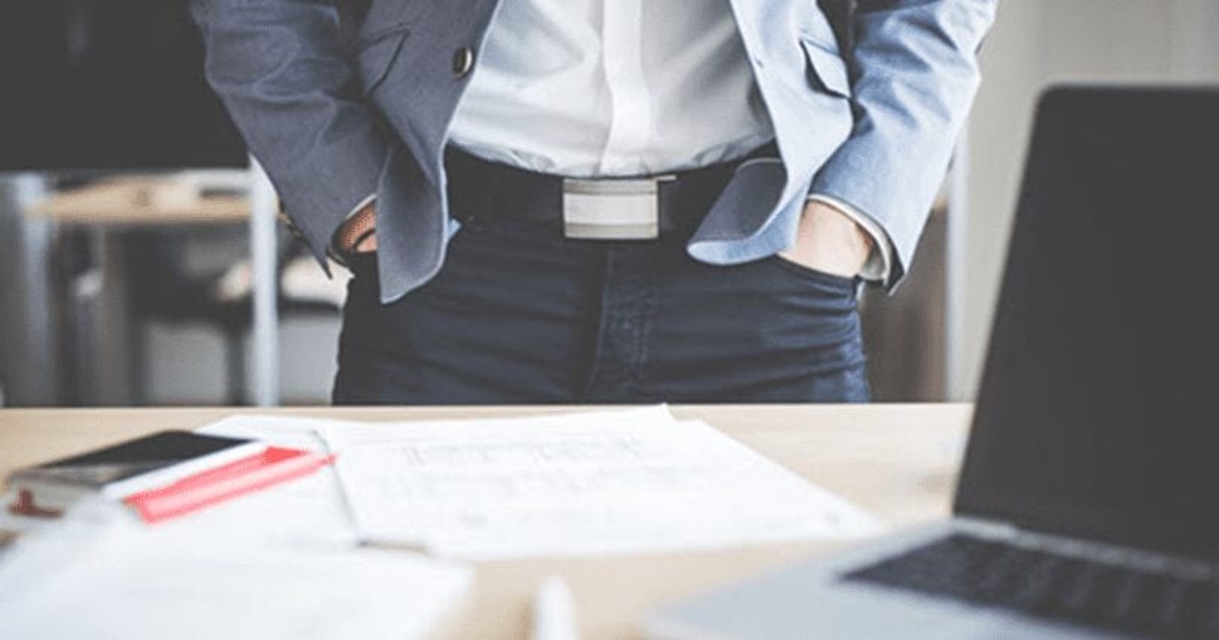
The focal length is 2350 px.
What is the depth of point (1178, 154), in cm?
114.4
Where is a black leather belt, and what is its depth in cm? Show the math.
Location: (588, 197)
Opposite edges: (448, 194), (776, 155)
Apparent span = sqrt((776 - 448)^2 + (194 - 155)^2) = 330 px
Real span: about 23.3 cm
Distance = focal length * real span / apparent span = 2350 * 23.3 / 330 = 165.9 cm
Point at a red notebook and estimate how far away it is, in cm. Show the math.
Location: (225, 482)
Opposite edges: (136, 509), (331, 454)
Apparent span = sqrt((331 - 136)^2 + (509 - 454)^2) = 203 px
Real span: about 10.9 cm
Distance = focal length * real span / apparent span = 2350 * 10.9 / 203 = 126.2 cm
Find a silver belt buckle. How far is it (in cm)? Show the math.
Location: (612, 209)
Opposite edges: (563, 210), (660, 207)
Apparent span = sqrt((660 - 563)^2 + (210 - 207)^2) = 97 px
Real span: about 6.8 cm
Distance = focal length * real span / apparent span = 2350 * 6.8 / 97 = 164.7 cm
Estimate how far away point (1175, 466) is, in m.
1.129
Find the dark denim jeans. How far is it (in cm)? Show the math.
Location: (597, 326)
Opposite edges: (343, 326), (856, 326)
Apparent span = 856 - 343 = 513 px
Real span: about 36.6 cm
Distance = focal length * real span / apparent span = 2350 * 36.6 / 513 = 167.7 cm
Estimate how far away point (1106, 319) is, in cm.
115.5
